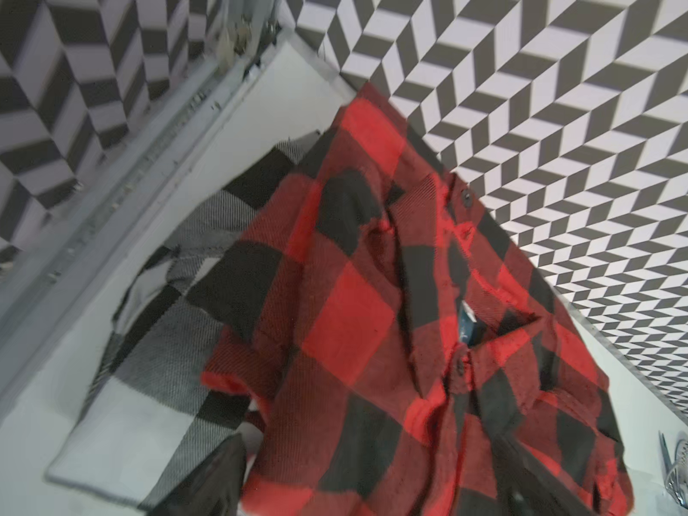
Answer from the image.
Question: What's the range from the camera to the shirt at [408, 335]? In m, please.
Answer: 0.147 metres

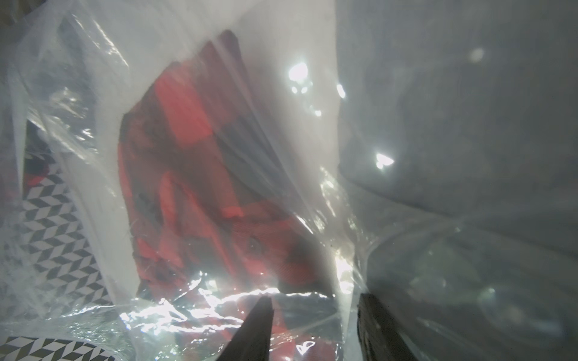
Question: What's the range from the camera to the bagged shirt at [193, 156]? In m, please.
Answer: 0.123 metres

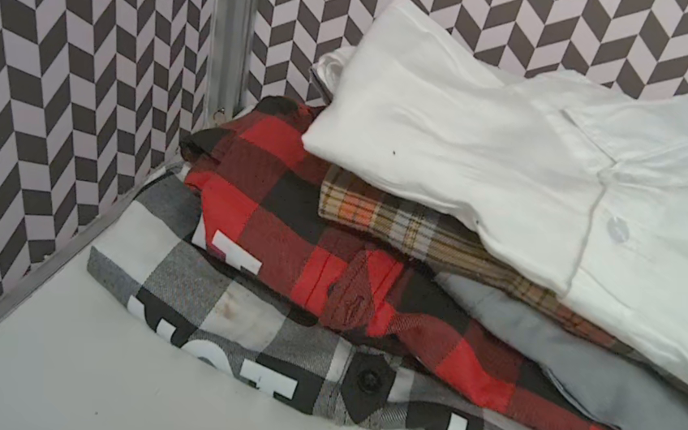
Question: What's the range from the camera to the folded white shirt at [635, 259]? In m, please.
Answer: 0.255 metres

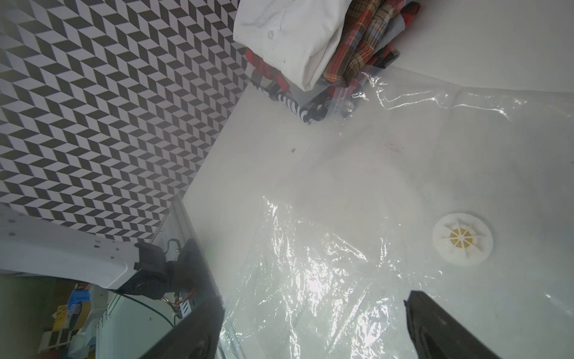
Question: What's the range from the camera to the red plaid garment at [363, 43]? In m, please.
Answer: 0.295 metres

